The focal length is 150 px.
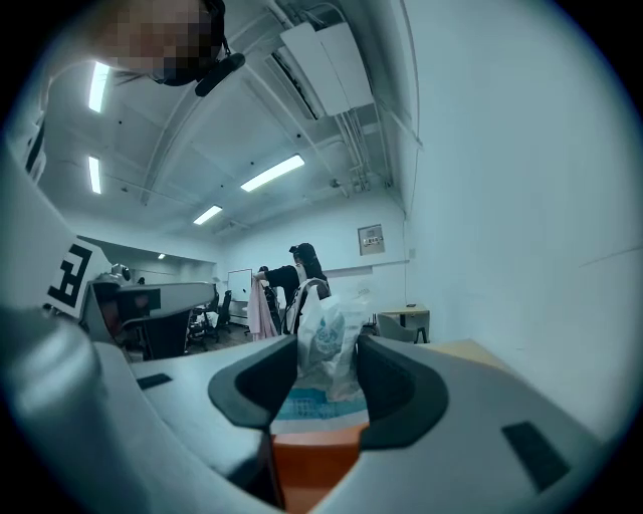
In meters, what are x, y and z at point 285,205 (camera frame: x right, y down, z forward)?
(-0.912, -1.273, 3.264)

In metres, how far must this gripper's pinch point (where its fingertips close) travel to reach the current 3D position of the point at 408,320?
2.604

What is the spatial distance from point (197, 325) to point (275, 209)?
299.0 centimetres

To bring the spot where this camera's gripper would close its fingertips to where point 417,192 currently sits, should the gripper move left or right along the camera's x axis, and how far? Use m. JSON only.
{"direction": "right", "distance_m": 0.969}

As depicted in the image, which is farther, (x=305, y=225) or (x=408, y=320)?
(x=305, y=225)

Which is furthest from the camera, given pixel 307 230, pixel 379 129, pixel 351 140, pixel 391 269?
pixel 307 230

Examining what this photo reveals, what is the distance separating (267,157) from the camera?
2.248 metres

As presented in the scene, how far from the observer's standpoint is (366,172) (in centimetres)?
243.1

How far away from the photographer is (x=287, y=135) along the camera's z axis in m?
1.832

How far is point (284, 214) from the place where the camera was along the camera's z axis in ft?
11.869

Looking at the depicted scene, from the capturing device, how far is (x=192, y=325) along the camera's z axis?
217.1cm

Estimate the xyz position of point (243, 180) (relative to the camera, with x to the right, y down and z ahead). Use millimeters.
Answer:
(-1696, -1673, 2681)

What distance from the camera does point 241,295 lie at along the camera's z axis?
3808 millimetres

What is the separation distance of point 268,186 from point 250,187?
78.5 centimetres

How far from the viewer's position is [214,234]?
4.265m

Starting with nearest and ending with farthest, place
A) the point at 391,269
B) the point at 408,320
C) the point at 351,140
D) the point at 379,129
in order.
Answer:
the point at 379,129 < the point at 351,140 < the point at 408,320 < the point at 391,269

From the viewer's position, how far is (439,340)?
1.186 meters

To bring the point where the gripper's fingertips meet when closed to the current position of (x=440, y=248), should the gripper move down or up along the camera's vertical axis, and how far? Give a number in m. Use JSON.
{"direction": "up", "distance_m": 0.156}

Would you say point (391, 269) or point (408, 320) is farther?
point (391, 269)

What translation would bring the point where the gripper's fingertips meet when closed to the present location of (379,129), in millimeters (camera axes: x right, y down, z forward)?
(701, -1782, 1439)

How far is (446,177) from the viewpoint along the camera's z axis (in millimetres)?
671

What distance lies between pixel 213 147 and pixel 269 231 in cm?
228.0

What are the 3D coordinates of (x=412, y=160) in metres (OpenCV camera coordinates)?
(0.848, -0.995, 1.208)

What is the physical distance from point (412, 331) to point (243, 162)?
11.633ft

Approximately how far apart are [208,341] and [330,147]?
14.279 feet

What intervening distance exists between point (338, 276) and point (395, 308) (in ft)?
4.007
